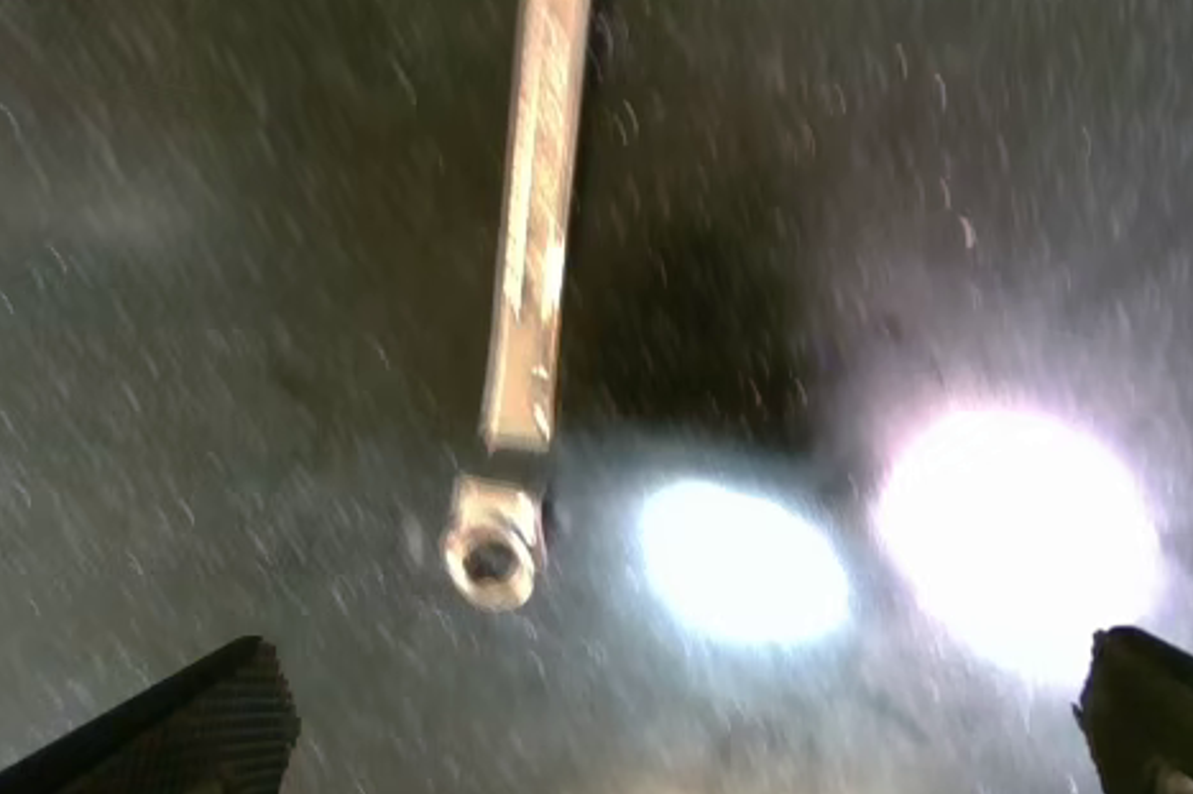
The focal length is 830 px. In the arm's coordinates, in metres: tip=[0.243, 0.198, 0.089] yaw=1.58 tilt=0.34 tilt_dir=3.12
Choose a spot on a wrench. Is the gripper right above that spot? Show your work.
Wrench: at (537, 202)
Going straight down, the gripper lands at: (688, 505)
Gap right in the picture ≈ -0.030 m
Gap up in the picture ≈ 0.062 m
Picture right, in the arm's axes = (cos(yaw), sin(yaw)) = (cos(1.58), sin(1.58)) = (-0.009, 1.000)
Picture up, in the arm's axes = (-sin(yaw), cos(yaw)) = (-1.000, -0.009)
Move = gap right * picture right + gap up * picture up = -0.030 * (-0.009, 1.000) + 0.062 * (-1.000, -0.009) = (-0.062, -0.031) m
Goal = tip + move = (0.243, 0.198) + (-0.062, -0.031) = (0.181, 0.167) m
Distance to move = sqrt((-0.062)^2 + (-0.031)^2) = 0.069 m
Lined up (within 0.02 m)? 0.069 >= 0.02, so no
